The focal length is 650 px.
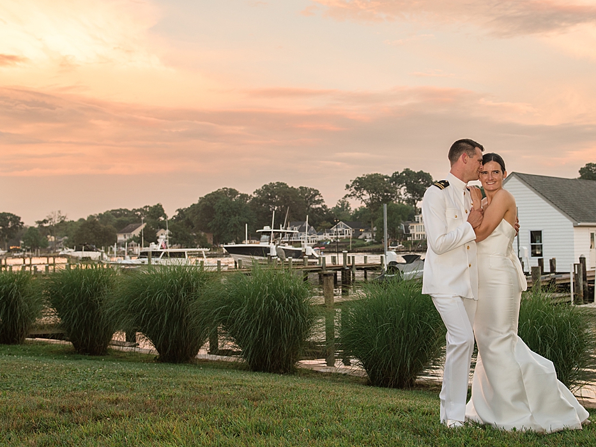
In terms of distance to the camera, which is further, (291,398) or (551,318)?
(551,318)

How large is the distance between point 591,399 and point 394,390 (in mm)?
3357

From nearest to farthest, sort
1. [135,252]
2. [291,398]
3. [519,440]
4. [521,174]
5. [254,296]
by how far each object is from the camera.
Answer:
[519,440]
[291,398]
[254,296]
[521,174]
[135,252]

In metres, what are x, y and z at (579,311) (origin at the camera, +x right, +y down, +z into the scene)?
(4.06, 1.28, 9.00)

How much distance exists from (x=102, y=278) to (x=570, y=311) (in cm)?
867

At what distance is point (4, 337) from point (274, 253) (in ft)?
131

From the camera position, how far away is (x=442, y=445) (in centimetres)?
462

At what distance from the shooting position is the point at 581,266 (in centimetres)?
2762

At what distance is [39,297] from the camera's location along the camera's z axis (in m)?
13.9

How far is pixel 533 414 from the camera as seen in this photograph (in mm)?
5170

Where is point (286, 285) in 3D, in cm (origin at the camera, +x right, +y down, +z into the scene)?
(-17, 102, 1065)

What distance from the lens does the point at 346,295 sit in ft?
37.4

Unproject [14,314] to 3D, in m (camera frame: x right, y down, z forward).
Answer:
(-5.89, 1.90, 14.30)

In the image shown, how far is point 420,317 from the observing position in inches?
375

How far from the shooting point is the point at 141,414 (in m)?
5.83

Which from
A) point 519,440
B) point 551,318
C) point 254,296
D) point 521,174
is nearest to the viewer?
point 519,440

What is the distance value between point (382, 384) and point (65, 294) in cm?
661

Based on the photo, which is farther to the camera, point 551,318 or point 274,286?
point 274,286

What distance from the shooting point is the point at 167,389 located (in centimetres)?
741

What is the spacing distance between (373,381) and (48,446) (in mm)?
5951

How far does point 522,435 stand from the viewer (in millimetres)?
4883

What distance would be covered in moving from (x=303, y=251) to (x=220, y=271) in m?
53.9

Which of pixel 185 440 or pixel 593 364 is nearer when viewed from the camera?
pixel 185 440
